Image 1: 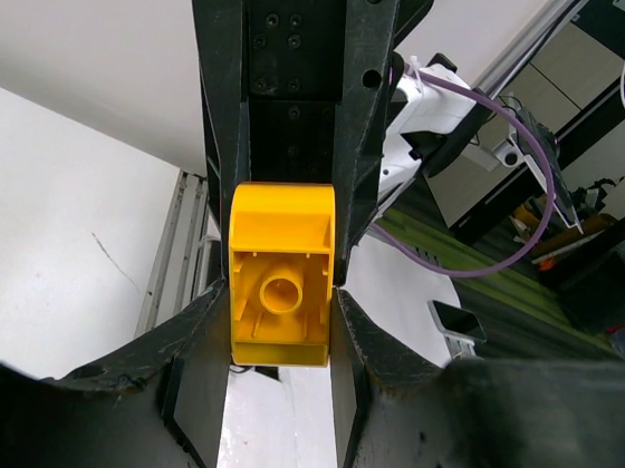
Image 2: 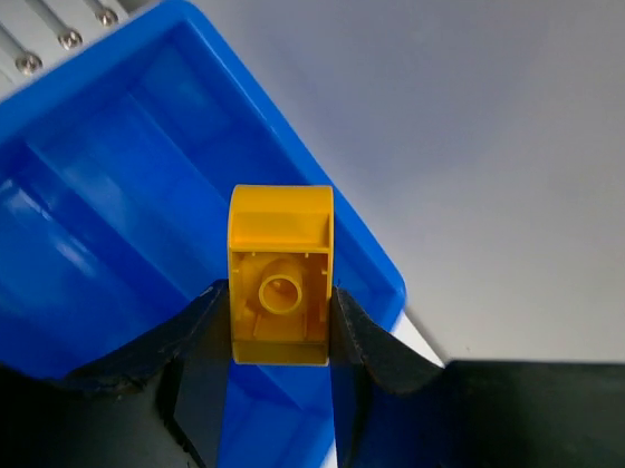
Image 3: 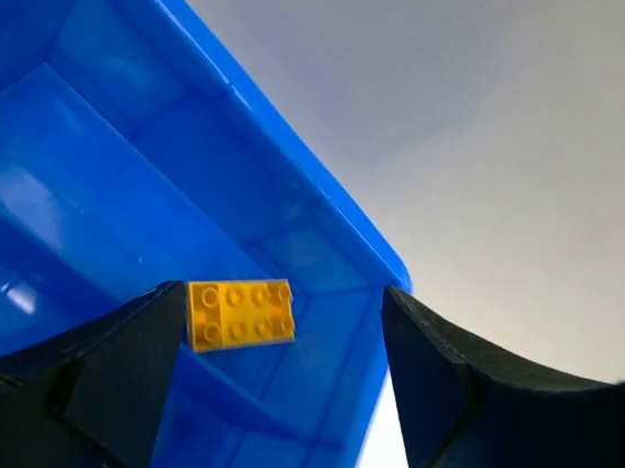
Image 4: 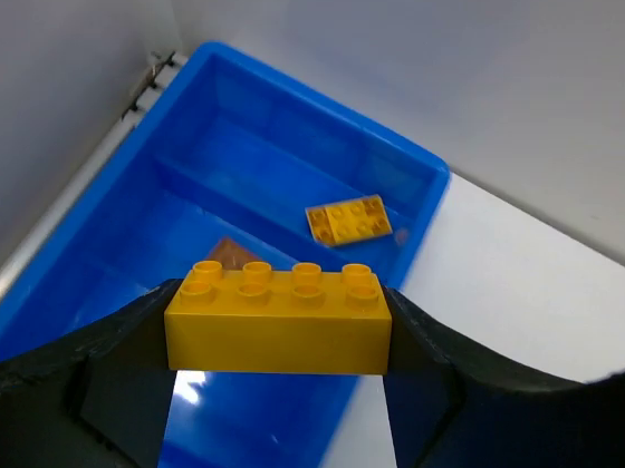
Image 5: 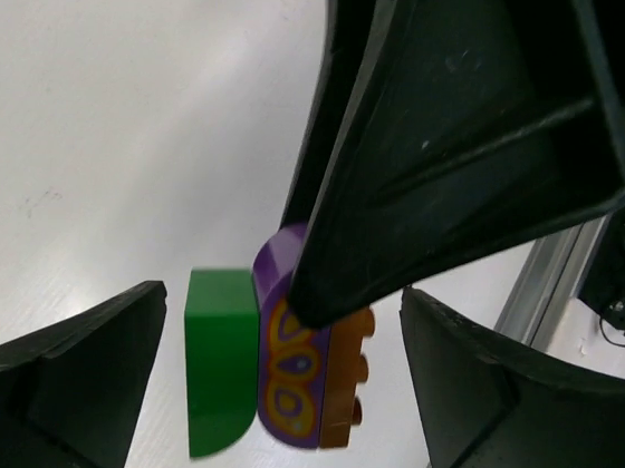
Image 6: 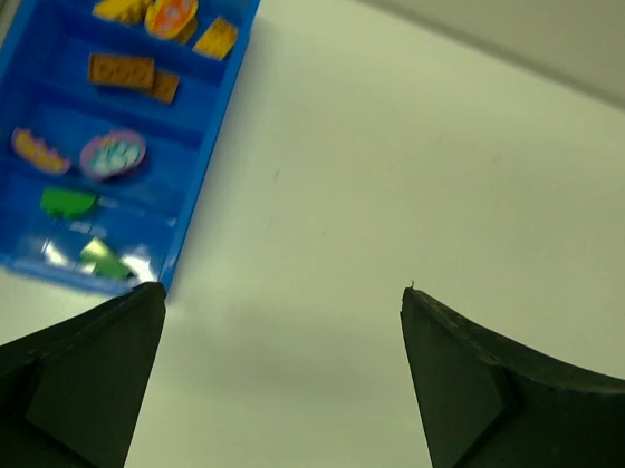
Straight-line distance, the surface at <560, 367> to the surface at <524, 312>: 2 feet.
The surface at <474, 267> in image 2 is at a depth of 1 foot.
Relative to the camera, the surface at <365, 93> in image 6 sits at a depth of 2 feet.
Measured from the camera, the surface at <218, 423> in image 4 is 1 foot away.
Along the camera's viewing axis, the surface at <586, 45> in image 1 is 10 feet out.
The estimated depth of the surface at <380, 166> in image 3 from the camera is 1 foot.
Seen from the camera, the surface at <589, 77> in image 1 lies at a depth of 10 feet.
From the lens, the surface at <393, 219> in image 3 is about 1 foot away.
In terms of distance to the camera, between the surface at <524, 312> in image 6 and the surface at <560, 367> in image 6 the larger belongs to the surface at <524, 312> in image 6.
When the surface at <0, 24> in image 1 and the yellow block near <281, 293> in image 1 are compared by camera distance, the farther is the surface at <0, 24> in image 1.
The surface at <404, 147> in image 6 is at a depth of 2 feet.
